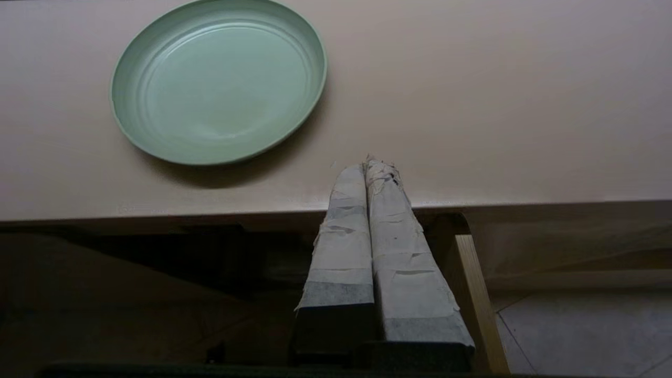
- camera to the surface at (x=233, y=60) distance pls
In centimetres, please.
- 35.2 centimetres.
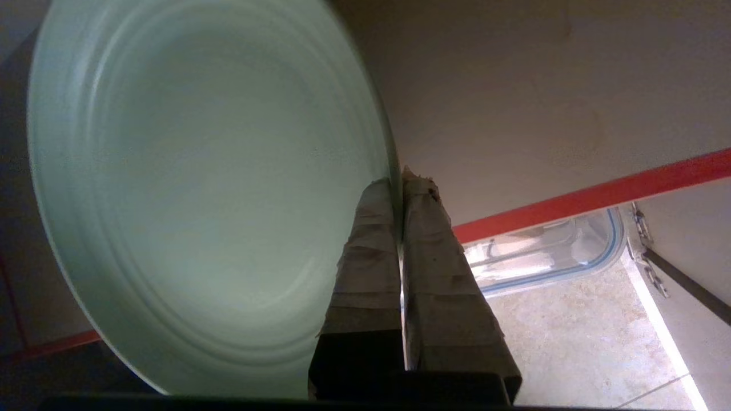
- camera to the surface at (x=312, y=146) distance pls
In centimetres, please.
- 16.1 centimetres.
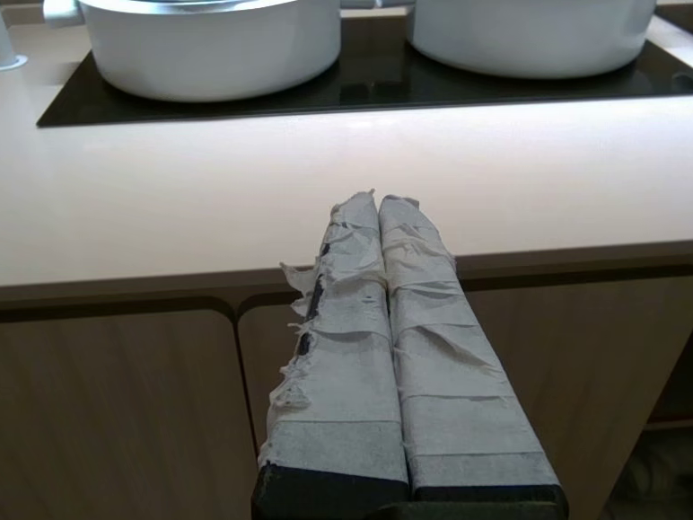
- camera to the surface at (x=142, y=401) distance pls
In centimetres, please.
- 51.6 centimetres.
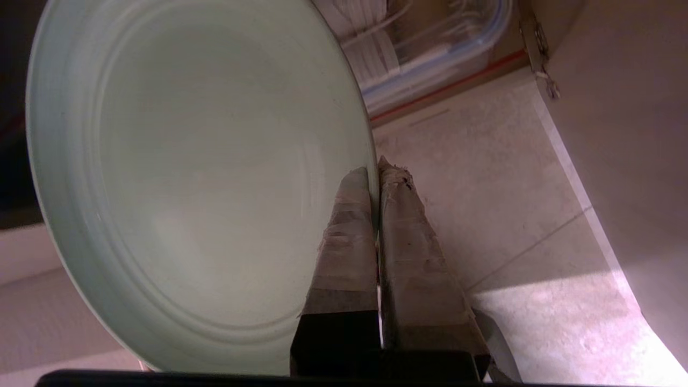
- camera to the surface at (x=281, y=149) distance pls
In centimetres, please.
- 16.2 centimetres.
